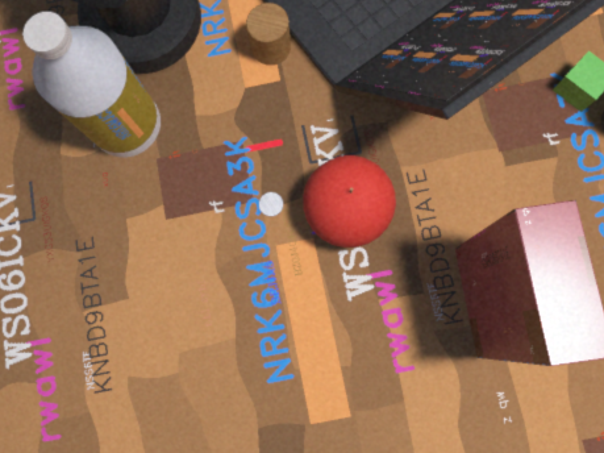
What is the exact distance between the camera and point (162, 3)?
0.579 meters

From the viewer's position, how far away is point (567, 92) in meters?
0.598

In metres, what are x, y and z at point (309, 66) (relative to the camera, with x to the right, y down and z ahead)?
(0.007, -0.158, 0.623)

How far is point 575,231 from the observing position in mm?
407

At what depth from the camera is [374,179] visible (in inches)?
20.93

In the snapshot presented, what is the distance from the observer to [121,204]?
0.604 metres

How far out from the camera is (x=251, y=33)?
57.4cm

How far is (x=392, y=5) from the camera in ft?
2.028

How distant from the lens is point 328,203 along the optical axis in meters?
0.528

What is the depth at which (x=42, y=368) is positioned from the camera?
0.579 metres
